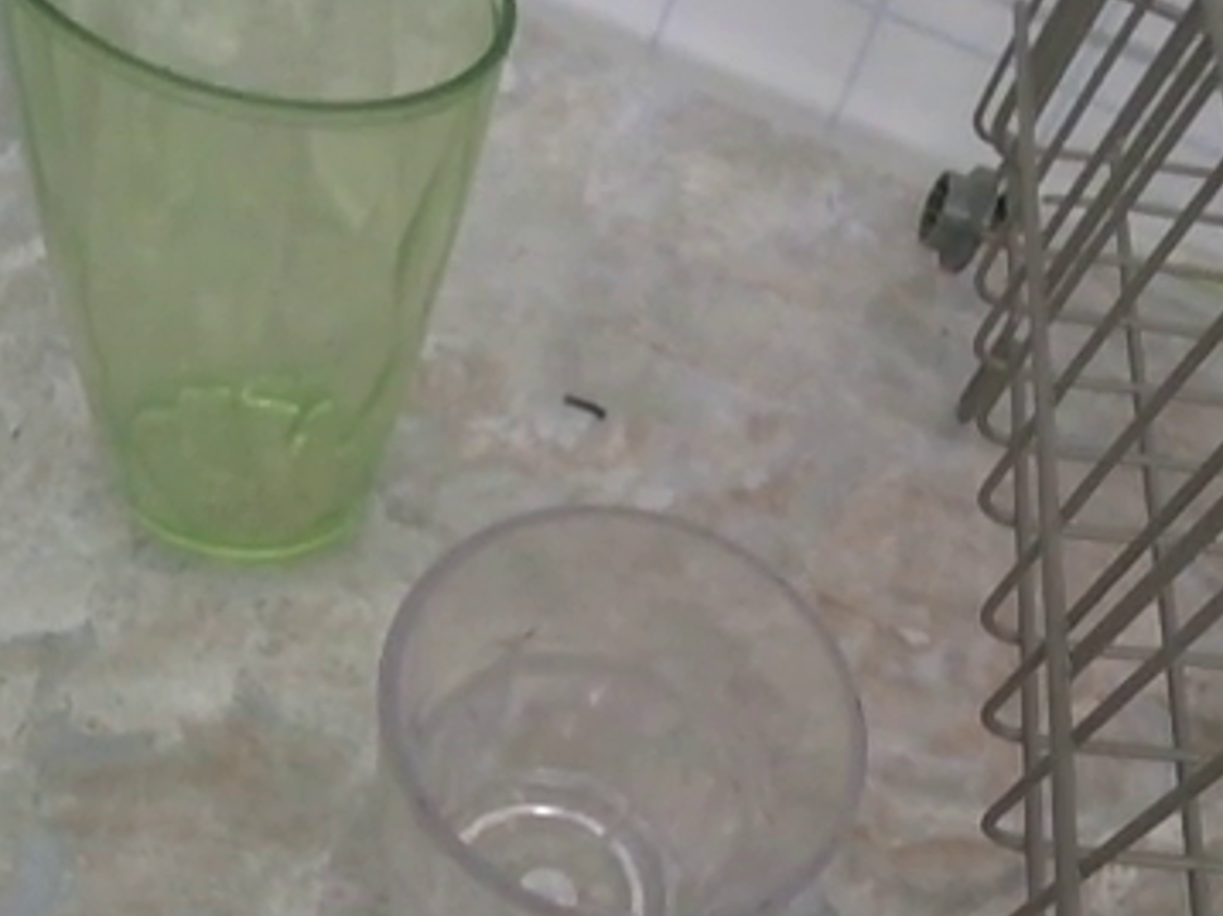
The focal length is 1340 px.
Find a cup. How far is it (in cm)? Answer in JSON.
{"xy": [616, 709], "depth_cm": 29.6}
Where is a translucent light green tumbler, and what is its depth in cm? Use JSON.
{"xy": [257, 32], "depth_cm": 26.4}
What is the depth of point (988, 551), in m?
0.405
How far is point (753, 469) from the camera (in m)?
0.390
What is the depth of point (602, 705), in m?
0.296
